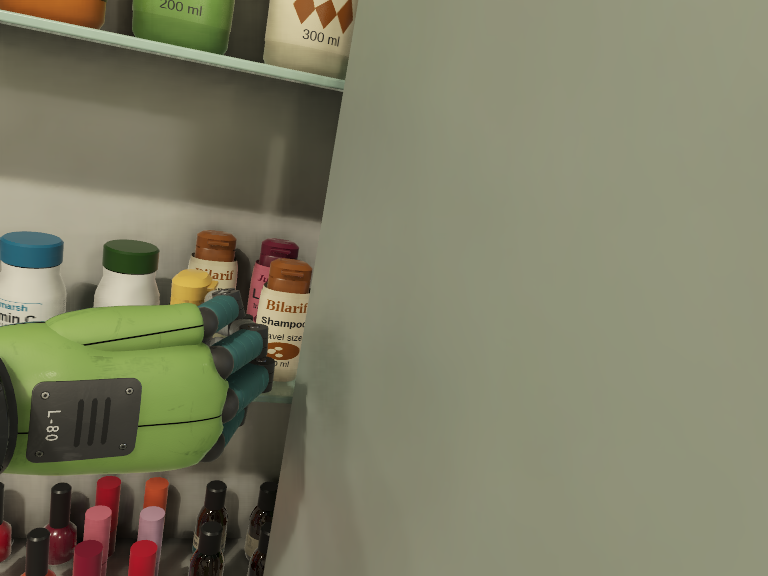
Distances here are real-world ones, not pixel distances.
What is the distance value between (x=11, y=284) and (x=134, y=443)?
22.3 cm

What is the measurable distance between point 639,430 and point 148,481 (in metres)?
0.507

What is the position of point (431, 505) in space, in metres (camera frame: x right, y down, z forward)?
(0.019, 0.087, 0.256)

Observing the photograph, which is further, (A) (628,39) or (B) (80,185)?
(B) (80,185)

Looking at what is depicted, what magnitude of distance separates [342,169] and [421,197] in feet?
0.341

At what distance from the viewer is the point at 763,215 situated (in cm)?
13.7

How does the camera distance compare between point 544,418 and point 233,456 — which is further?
point 233,456

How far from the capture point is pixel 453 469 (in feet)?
0.797

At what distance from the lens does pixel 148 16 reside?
41.6cm

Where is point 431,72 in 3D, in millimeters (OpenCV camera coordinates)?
(21, -93, 279)

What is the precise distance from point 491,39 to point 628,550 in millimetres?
176

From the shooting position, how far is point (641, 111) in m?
0.170

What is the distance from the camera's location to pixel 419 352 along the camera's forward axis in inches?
10.76

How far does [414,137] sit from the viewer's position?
0.951 feet

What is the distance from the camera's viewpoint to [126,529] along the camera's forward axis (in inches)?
23.44

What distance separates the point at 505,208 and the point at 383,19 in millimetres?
160

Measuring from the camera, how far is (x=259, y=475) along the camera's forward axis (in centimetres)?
61.1

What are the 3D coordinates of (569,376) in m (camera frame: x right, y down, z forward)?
(0.054, 0.026, 0.189)

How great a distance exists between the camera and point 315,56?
16.69 inches

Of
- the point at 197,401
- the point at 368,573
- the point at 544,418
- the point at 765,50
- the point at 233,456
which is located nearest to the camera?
the point at 765,50

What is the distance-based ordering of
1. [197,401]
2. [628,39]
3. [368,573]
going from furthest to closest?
[368,573]
[197,401]
[628,39]

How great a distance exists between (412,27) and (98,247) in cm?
33.4

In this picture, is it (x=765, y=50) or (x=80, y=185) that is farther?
(x=80, y=185)
